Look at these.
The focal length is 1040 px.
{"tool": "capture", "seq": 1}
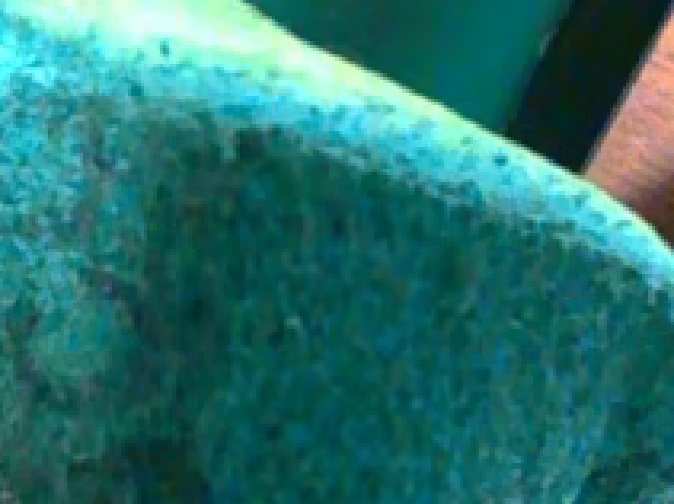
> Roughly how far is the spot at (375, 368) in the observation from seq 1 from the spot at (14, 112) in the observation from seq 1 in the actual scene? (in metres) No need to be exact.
0.03 metres
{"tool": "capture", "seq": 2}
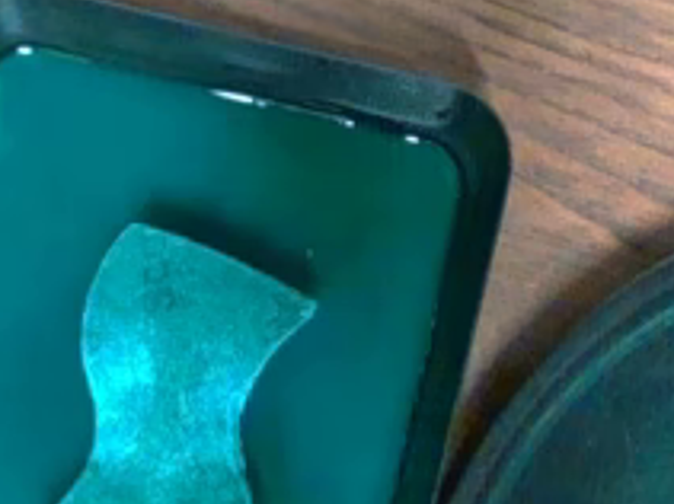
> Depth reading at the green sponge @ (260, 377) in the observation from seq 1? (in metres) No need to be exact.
0.06 metres
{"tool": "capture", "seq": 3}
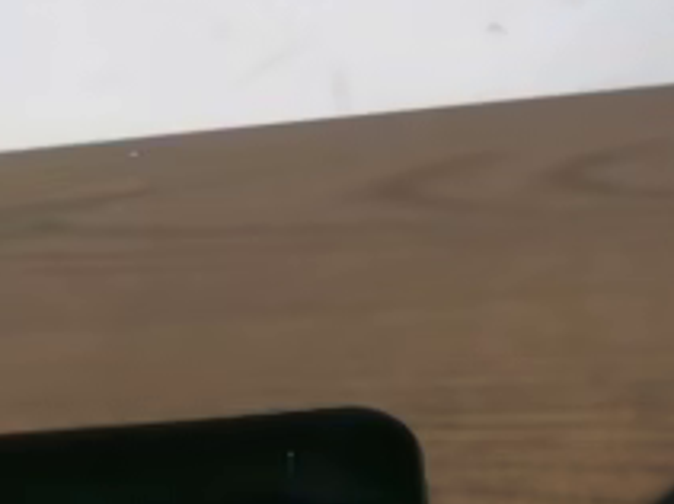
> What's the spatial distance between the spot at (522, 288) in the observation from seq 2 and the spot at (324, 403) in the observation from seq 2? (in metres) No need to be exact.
0.08 metres
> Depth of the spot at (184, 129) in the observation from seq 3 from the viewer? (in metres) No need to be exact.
0.63 metres
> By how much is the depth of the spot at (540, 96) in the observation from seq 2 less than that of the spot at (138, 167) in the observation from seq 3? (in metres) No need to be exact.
0.21 metres
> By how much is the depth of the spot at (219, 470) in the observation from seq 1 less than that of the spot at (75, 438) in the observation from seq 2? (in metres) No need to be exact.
0.28 metres
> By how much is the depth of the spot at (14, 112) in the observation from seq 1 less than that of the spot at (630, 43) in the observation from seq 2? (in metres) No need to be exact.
0.32 metres
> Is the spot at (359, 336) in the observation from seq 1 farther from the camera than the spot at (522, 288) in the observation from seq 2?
no
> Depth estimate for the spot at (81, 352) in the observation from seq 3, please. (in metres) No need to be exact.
0.44 metres
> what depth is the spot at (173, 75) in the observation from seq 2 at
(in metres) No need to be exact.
0.36 metres
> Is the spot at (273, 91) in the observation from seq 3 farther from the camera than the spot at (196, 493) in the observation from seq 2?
yes
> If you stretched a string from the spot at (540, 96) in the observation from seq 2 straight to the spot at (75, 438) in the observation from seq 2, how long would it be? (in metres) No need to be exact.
0.20 metres
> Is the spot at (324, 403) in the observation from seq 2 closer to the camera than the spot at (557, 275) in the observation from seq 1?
no
